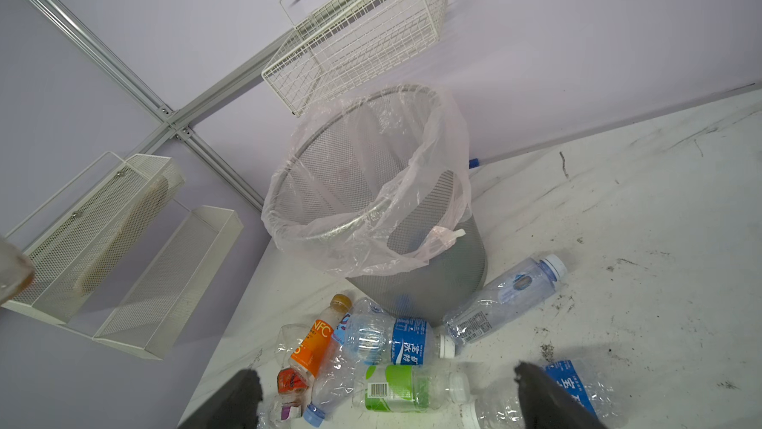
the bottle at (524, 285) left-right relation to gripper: right
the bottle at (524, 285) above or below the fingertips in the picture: above
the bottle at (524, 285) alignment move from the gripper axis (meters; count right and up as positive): [0.20, -0.17]
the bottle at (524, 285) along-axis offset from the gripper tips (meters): 0.25
